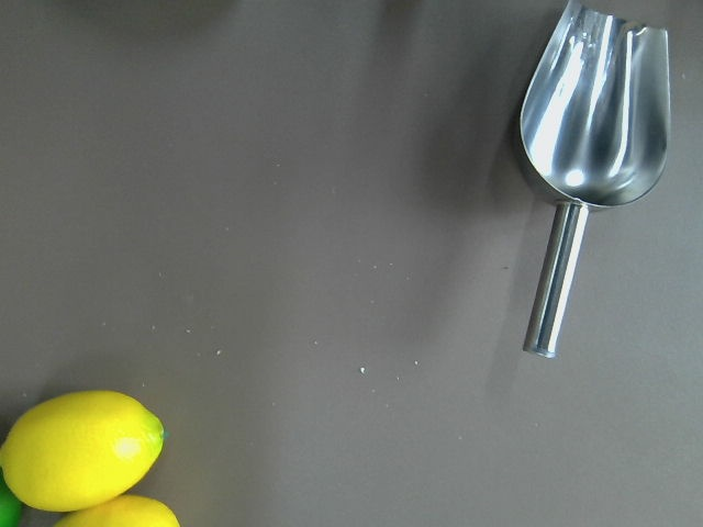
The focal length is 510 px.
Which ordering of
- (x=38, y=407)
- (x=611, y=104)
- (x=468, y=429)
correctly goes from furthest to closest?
1. (x=468, y=429)
2. (x=611, y=104)
3. (x=38, y=407)

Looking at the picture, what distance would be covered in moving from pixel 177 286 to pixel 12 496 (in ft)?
0.524

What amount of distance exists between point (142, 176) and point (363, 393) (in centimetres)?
20.9

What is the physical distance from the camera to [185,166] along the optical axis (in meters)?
0.340

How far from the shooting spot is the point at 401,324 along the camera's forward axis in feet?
1.152

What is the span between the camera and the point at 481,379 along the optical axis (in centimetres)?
35.6

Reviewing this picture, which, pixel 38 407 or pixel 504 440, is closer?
pixel 38 407

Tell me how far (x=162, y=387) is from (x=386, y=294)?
164 millimetres

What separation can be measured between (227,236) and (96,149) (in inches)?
4.06

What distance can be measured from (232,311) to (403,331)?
11.8cm

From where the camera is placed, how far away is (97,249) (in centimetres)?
33.8

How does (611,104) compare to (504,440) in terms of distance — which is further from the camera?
(504,440)

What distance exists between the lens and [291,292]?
346 millimetres

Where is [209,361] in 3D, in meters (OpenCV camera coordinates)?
(-0.097, 0.068, 0.344)

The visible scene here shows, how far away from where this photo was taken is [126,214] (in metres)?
0.338

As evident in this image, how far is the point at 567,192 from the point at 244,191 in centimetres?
21.3

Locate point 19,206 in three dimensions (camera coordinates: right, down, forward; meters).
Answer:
(-0.220, -0.036, 0.334)

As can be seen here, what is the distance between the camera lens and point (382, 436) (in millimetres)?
353

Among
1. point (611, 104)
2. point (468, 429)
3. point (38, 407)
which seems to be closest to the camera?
point (38, 407)

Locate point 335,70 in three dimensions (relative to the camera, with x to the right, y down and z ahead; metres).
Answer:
(-0.012, -0.129, 0.344)

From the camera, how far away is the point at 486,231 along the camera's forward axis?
1.158 ft

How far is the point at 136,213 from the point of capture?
339 millimetres
